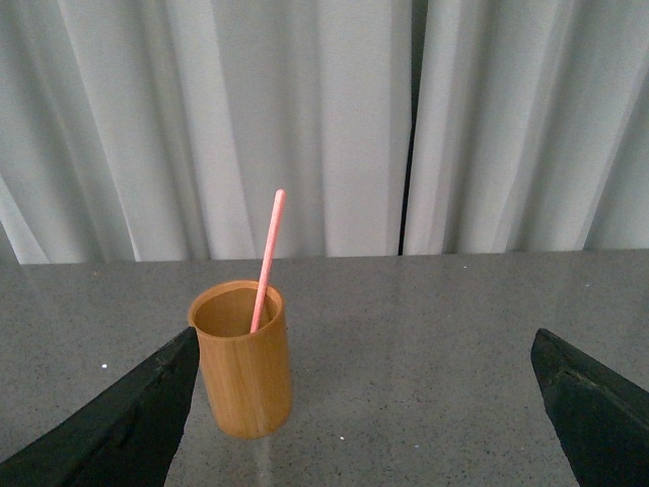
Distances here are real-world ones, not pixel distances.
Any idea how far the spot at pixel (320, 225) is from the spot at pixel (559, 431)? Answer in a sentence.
A straight line from the spot at pixel (320, 225) to the spot at pixel (559, 431) would be 0.593 m long.
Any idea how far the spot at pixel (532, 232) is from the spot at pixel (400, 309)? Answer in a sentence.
A straight line from the spot at pixel (532, 232) to the spot at pixel (400, 309) would be 0.322 m long.
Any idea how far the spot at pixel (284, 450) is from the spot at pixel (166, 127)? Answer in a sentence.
A straight line from the spot at pixel (284, 450) to the spot at pixel (166, 127) would be 0.463 m long.
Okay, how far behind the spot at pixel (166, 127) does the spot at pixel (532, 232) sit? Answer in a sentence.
The spot at pixel (532, 232) sits deeper in the scene than the spot at pixel (166, 127), by 0.114 m.
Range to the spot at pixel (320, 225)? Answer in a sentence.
The distance from the camera to the spot at pixel (320, 225) comes out to 0.674 m.
